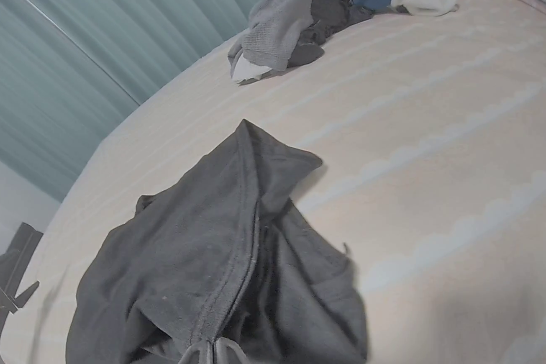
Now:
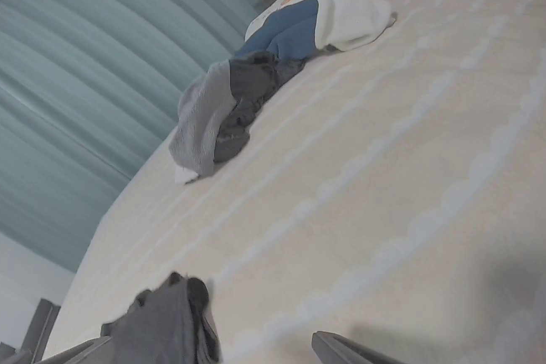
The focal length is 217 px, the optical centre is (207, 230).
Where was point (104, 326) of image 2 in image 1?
[140, 202]
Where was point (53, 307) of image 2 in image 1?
[34, 233]
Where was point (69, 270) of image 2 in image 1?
[55, 197]
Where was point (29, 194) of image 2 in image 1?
[27, 110]
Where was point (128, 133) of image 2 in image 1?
[147, 58]
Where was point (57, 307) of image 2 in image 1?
[38, 233]
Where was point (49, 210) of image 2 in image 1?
[46, 130]
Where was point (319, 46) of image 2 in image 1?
[393, 4]
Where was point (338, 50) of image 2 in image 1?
[407, 13]
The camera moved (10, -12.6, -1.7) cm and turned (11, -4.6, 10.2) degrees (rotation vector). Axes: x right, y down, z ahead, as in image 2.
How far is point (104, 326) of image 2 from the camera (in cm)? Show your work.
Match in image 1: (140, 202)
Lens distortion: too large to triangulate
Depth by eye ≈ 32.3 cm
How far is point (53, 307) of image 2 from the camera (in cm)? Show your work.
Match in image 1: (34, 233)
Lens distortion: too large to triangulate
Depth by eye ≈ 208.2 cm
